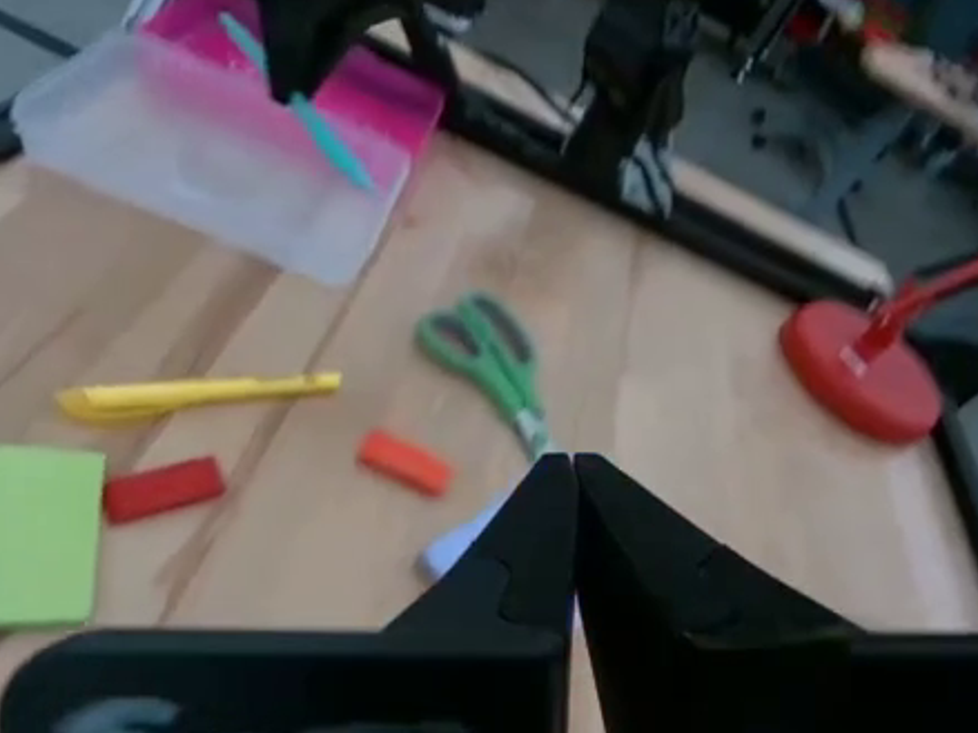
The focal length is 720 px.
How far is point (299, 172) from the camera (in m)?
0.508
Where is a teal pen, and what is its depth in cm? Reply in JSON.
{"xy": [344, 157], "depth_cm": 52.1}
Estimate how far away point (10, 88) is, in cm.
162.1
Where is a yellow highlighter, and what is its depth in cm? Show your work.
Position in the image: (105, 402)
Endpoints: (61, 407), (337, 387)
Size in pixels = sqrt((337 - 61)^2 + (407 - 387)^2) = 277 px
Physical size ≈ 13.0 cm
Distance from the camera = focal length * physical size / size in pixels = 720 * 13.0 / 277 = 33.8 cm
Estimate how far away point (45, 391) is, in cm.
33.2
